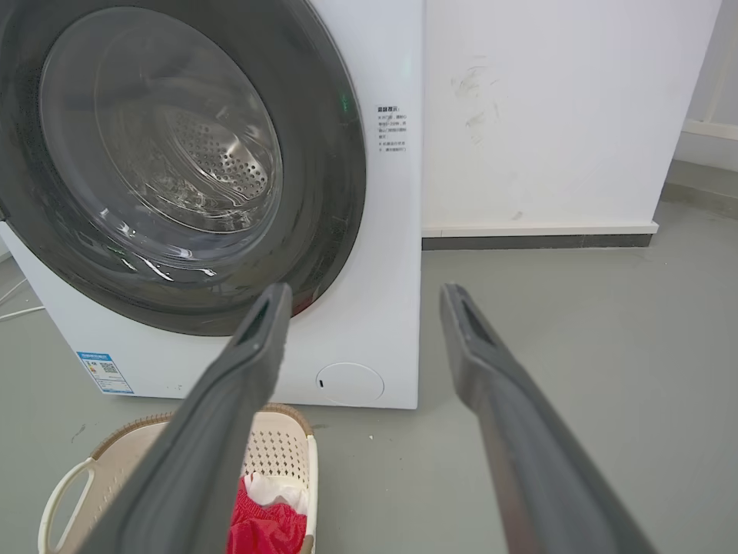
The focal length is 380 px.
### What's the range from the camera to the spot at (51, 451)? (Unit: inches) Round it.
26 in

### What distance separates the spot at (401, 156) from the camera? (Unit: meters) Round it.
0.41 m

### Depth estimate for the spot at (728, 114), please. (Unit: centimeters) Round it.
125 cm

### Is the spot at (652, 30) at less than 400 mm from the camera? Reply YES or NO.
NO

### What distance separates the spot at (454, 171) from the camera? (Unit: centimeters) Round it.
103 cm

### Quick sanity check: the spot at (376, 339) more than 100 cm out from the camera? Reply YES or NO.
NO

